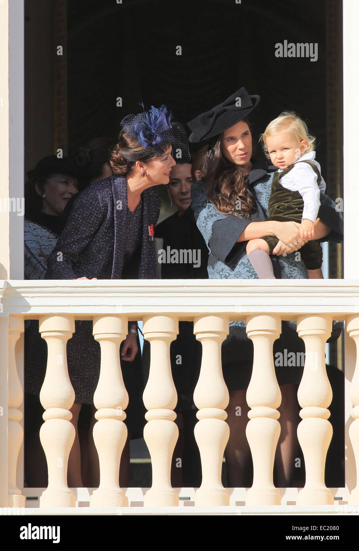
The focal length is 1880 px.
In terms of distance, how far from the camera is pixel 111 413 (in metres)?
6.60

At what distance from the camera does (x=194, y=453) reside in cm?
980

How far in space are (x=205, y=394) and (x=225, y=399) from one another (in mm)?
82

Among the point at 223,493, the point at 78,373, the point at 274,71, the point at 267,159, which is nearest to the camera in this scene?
the point at 223,493

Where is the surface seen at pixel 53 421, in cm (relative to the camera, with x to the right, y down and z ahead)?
(-45, 51, 665)

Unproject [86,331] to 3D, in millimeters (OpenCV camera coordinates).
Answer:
(-395, 236, 7980)

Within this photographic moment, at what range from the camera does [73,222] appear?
8133 mm

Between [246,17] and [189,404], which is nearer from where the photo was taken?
[189,404]

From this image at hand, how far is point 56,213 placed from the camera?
9273mm

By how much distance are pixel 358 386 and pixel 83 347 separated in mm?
1657

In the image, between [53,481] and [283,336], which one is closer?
[53,481]

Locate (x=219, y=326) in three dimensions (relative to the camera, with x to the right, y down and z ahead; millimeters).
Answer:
(143, 181, 6734)

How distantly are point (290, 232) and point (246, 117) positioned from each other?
35.0 inches

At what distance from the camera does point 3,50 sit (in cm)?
708

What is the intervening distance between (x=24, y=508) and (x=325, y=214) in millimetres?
2464

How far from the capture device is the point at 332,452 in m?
10.3

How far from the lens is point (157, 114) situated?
809cm

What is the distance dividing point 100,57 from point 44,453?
4.29 m

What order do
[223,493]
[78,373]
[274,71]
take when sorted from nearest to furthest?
[223,493], [78,373], [274,71]

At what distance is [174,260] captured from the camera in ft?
30.0

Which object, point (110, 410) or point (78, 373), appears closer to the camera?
point (110, 410)

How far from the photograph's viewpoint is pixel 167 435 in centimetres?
657

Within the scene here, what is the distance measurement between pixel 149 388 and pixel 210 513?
58cm
